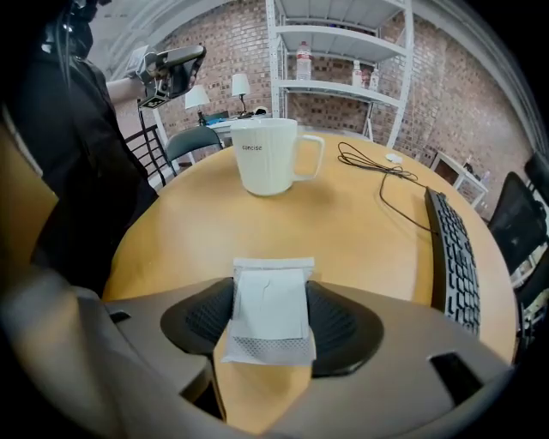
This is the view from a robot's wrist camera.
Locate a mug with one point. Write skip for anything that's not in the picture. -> (267, 157)
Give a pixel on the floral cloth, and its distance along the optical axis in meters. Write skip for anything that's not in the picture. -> skip
